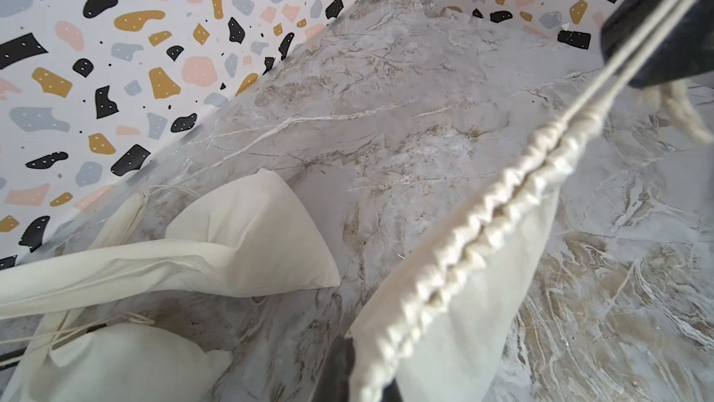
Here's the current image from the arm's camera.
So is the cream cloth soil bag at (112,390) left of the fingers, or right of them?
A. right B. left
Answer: B. left
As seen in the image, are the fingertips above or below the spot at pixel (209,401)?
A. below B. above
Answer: B. above
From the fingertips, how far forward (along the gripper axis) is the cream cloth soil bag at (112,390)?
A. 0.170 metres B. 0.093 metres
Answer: B. 0.093 metres
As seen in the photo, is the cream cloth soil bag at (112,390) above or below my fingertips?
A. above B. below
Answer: B. below
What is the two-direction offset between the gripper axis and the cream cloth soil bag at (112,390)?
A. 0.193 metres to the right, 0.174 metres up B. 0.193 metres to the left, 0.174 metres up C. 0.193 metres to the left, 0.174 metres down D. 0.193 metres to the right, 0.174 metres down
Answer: C. 0.193 metres to the left, 0.174 metres down
